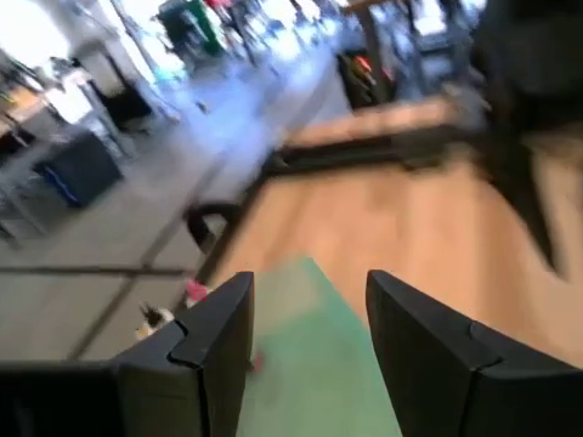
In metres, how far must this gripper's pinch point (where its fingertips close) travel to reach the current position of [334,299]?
0.249

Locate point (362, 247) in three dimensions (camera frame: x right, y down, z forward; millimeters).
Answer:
(84, 34, 473)

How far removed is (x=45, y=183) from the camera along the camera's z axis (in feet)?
10.069

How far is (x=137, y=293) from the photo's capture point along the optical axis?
77.48 inches

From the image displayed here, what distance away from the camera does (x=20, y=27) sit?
347.6 centimetres

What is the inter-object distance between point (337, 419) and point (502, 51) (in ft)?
0.950

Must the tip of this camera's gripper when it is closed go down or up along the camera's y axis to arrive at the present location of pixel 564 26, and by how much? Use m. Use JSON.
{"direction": "up", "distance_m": 0.106}

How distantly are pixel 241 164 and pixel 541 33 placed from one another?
8.420 ft

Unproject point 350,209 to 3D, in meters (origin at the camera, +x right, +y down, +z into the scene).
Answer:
(0.079, -0.012, 0.538)

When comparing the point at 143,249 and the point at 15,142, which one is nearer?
the point at 143,249

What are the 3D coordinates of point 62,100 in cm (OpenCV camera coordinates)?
(-196.1, -101.4, 328.0)

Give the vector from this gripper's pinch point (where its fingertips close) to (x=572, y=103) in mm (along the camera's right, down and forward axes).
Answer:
(146, -82, 108)

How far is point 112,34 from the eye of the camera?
3914 millimetres

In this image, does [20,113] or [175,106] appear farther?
[175,106]

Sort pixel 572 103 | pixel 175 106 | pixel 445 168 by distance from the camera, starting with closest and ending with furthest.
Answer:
pixel 572 103 → pixel 445 168 → pixel 175 106

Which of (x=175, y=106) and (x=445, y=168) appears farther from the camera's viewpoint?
(x=175, y=106)

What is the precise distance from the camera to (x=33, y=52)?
3.523 metres

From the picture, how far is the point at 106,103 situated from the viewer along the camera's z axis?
3.660m

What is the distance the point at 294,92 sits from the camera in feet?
11.134

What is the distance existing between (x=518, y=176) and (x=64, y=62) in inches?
155.66

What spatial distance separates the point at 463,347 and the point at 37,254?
3.283 metres

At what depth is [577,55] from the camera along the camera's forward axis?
179mm

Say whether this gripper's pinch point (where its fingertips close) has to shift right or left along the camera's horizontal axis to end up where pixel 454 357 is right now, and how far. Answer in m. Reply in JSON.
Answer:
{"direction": "right", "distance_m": 0.020}

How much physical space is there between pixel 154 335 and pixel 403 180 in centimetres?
51.4

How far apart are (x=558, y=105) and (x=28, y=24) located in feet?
14.914

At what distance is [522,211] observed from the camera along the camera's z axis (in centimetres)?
23.2

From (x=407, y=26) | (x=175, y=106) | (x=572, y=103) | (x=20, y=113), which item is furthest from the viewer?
(x=175, y=106)
